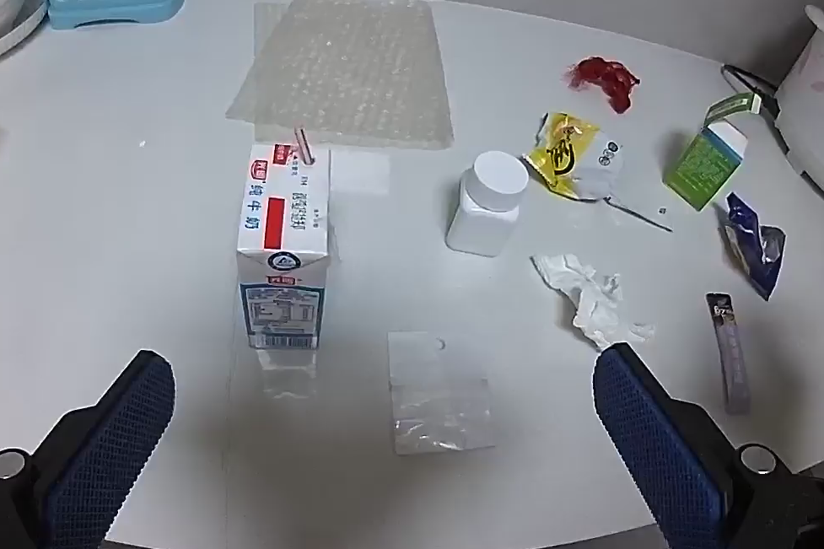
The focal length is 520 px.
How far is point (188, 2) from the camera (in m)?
0.514
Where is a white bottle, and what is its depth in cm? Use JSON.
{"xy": [497, 180], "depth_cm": 31.7}
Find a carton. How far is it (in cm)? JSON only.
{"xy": [282, 226], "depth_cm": 22.6}
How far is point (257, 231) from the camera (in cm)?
22.2
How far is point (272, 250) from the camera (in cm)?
21.9
